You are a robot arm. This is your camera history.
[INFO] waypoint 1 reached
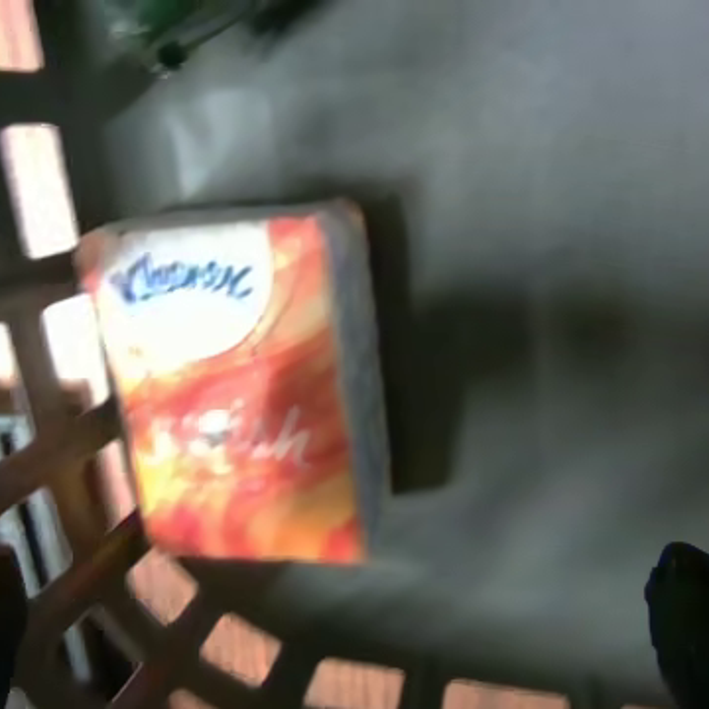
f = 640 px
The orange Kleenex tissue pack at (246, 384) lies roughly 42 mm from the fingertips.
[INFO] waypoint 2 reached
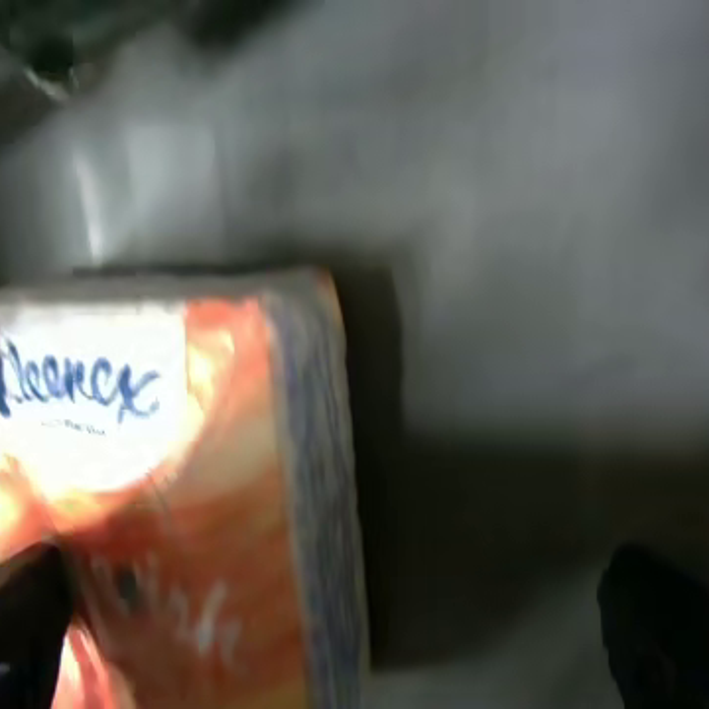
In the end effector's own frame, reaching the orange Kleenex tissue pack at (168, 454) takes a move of 19 mm left, 27 mm up and 6 mm back.
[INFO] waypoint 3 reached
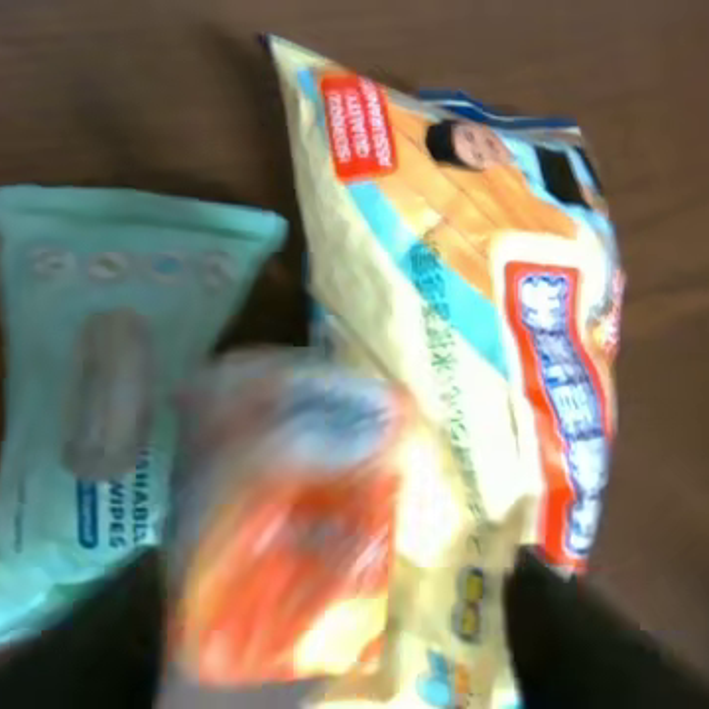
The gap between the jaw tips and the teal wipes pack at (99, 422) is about 85 mm.
